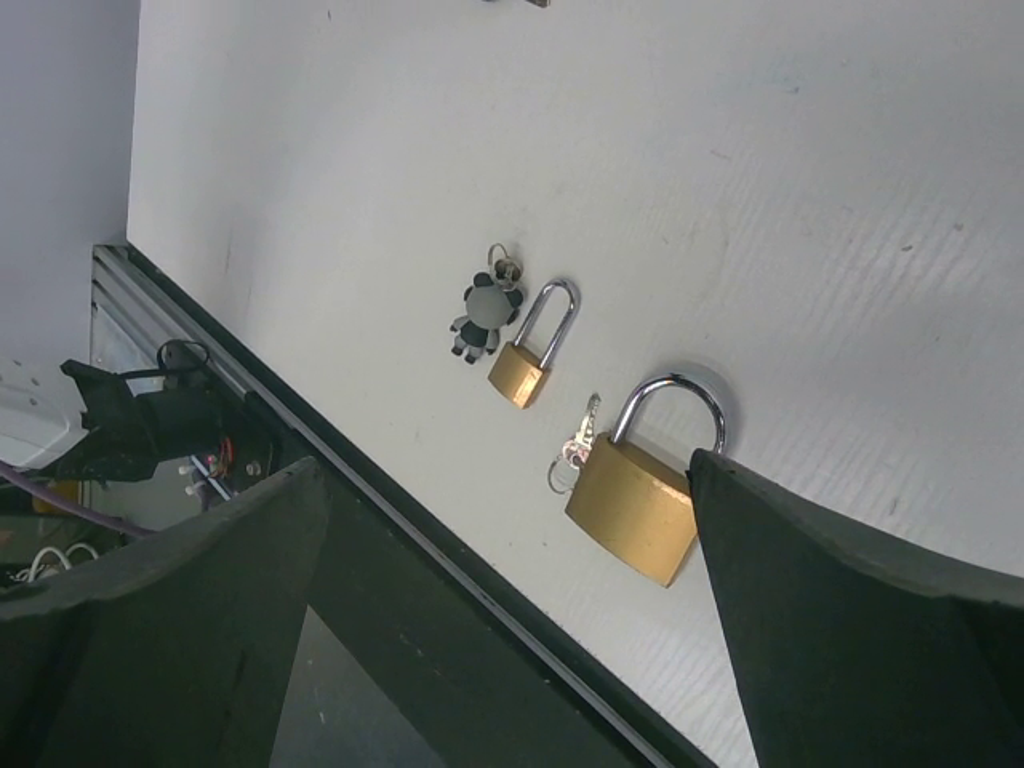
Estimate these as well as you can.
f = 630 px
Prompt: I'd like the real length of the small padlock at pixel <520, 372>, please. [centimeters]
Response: approximately 7 centimeters

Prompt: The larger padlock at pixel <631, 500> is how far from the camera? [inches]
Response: approximately 12 inches

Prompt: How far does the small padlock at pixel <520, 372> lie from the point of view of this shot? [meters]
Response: approximately 0.34 meters

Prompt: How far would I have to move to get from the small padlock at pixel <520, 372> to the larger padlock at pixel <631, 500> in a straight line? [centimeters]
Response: approximately 9 centimeters

